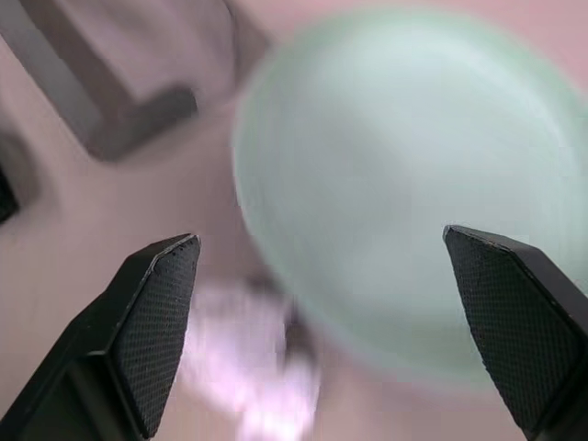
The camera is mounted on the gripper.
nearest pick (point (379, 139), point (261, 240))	point (261, 240)
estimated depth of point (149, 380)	69 mm
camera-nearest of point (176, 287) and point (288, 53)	point (176, 287)
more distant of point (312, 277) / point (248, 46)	point (248, 46)
